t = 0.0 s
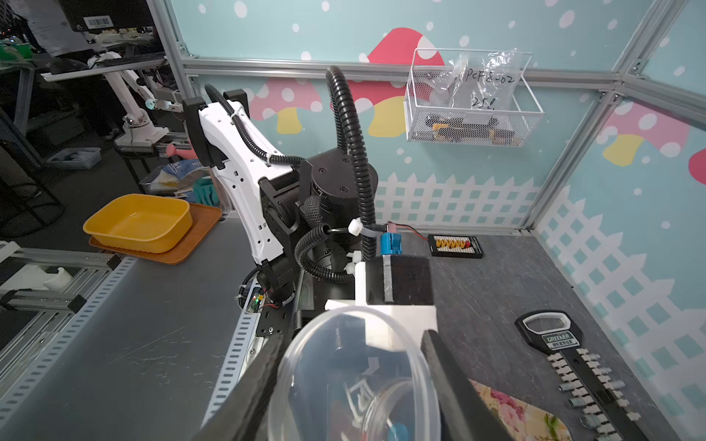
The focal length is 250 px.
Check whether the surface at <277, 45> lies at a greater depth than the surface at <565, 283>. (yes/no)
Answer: no
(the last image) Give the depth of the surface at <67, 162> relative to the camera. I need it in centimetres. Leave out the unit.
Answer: 250.9
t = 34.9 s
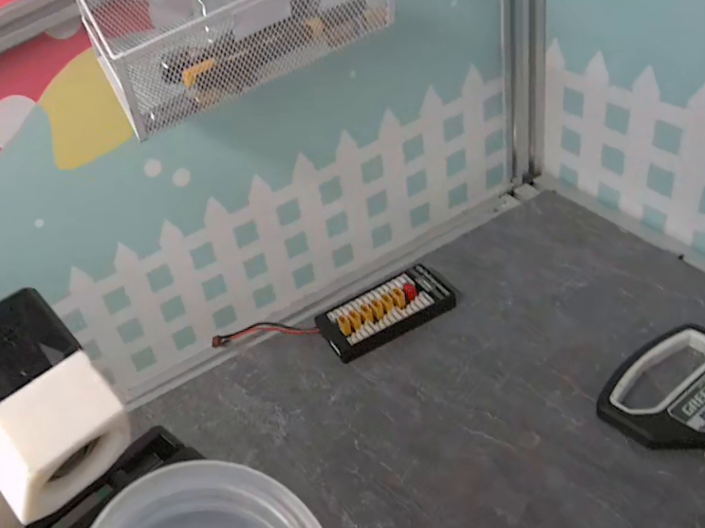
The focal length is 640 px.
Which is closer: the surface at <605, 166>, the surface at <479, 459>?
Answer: surface at <479, 459>
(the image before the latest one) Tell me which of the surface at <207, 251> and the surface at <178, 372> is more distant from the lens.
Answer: surface at <207, 251>
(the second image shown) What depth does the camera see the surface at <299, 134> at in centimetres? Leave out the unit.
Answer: 77.8
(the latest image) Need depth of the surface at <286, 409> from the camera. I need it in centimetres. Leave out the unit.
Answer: 69.4
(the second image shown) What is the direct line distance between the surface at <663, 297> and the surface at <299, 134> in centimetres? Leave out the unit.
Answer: 40.4
